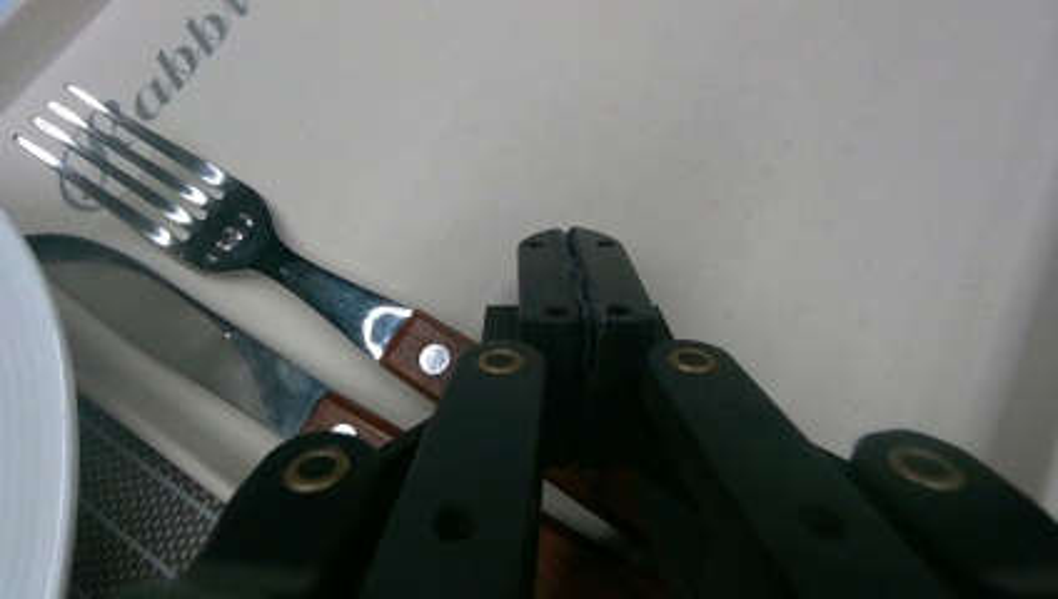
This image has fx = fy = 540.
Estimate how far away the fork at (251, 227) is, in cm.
12.6
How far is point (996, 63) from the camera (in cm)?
11.4
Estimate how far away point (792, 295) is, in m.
0.10
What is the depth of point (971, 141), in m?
0.11
